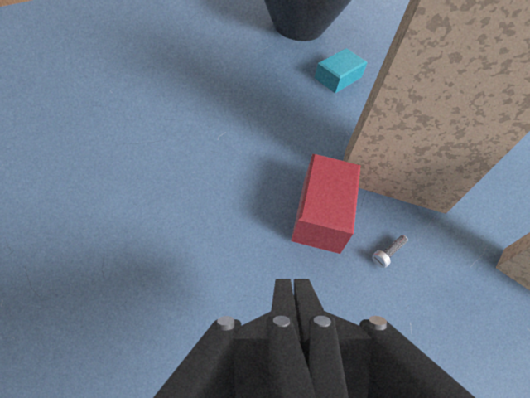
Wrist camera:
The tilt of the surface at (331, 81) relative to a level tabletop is 90 degrees.
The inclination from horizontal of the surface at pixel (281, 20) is 63 degrees.
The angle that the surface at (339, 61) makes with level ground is 0 degrees.
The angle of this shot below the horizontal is 56 degrees.
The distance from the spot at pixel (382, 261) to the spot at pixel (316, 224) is 4 centimeters.
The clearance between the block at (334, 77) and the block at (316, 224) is 9 centimeters.
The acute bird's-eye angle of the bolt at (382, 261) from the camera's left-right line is 40 degrees.
